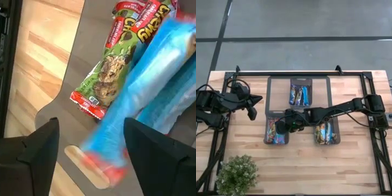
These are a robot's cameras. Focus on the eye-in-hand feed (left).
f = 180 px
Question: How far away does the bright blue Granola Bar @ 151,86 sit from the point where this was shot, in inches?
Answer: ~5.7 inches

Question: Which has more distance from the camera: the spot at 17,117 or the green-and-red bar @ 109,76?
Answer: the spot at 17,117

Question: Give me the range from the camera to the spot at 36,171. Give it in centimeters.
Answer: ~6.1 centimeters

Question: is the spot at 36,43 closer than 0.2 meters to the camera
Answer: no

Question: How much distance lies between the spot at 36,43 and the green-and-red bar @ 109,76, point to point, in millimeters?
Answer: ~209 millimeters

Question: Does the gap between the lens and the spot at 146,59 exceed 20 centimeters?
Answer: no

